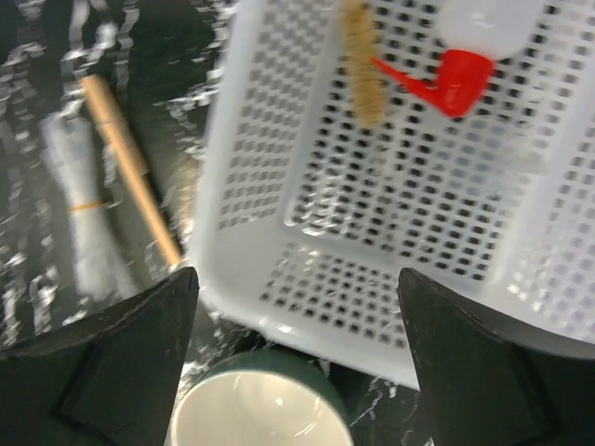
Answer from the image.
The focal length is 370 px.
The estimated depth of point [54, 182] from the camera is 0.351 meters.
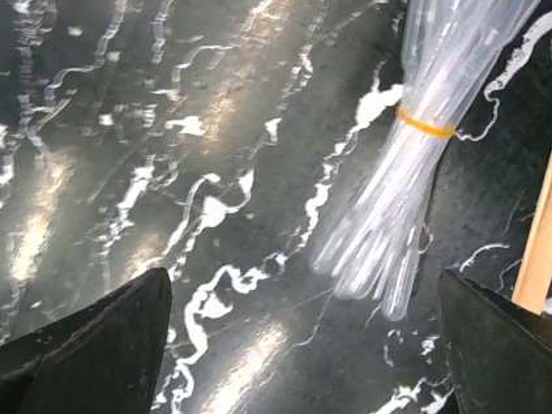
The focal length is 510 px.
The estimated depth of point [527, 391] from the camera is 0.084 meters.
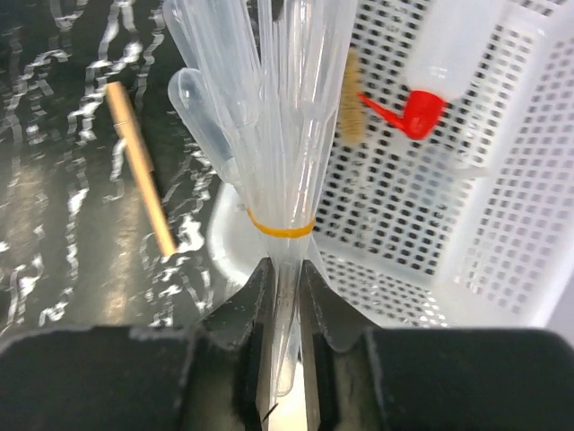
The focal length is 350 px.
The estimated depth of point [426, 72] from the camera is 0.296 meters.
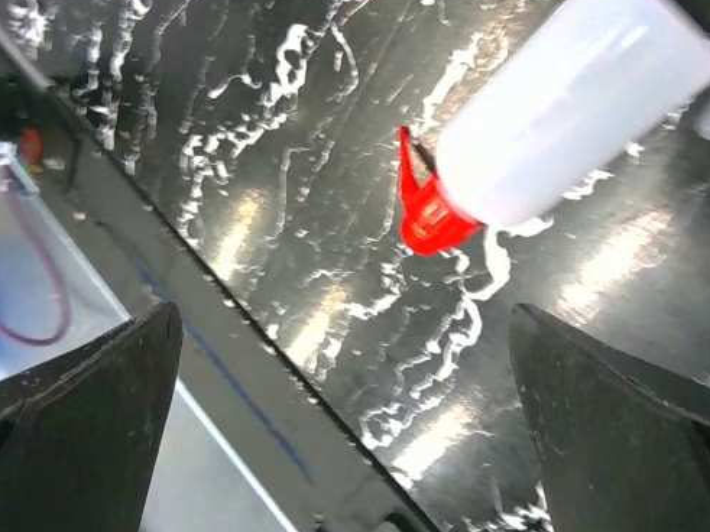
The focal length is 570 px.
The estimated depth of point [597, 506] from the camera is 0.098 meters.
